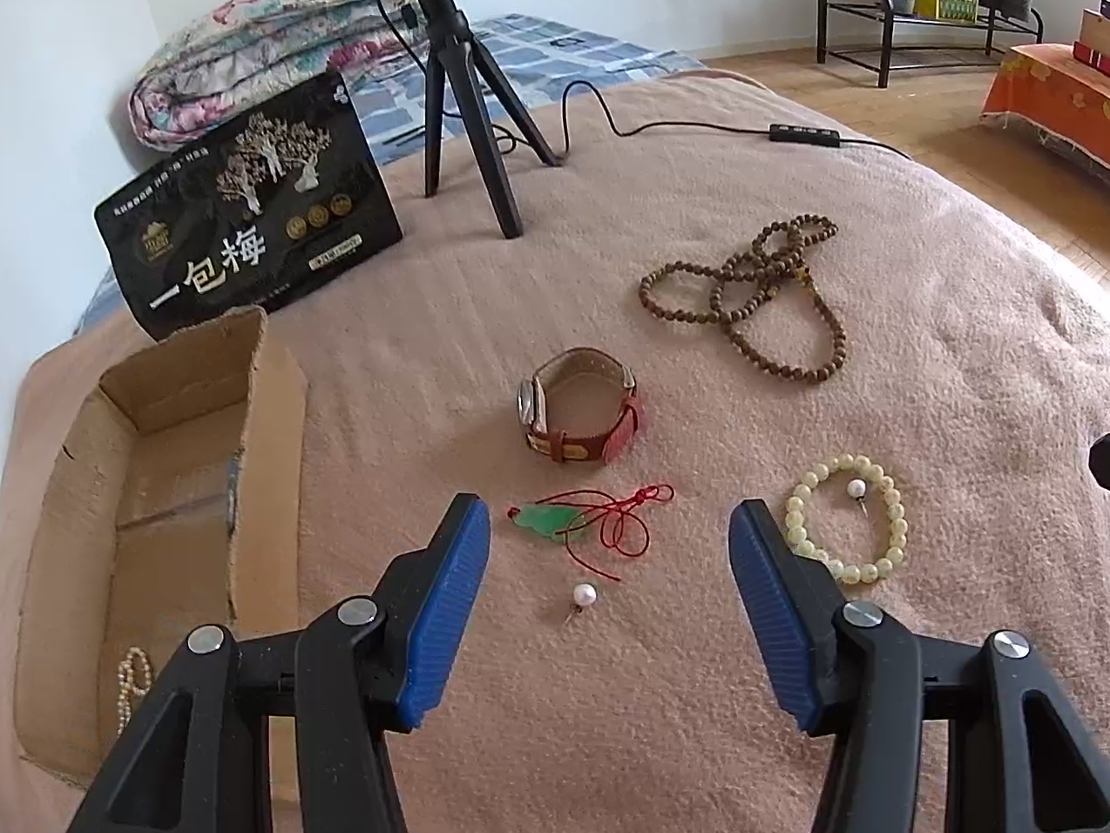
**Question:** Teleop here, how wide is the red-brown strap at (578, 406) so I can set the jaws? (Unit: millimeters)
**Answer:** Something like 55 mm.

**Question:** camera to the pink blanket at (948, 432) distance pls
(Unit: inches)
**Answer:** Looks like 8.9 in.

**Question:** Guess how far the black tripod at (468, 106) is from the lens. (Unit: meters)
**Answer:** Roughly 0.354 m from the viewpoint.

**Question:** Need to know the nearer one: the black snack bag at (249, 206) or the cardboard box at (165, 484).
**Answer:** The cardboard box, by the look of it.

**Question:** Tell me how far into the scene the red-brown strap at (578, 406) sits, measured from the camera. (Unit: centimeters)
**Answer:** Somewhere near 26.4 cm.

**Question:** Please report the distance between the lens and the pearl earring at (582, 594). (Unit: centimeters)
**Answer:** 19.5 cm.

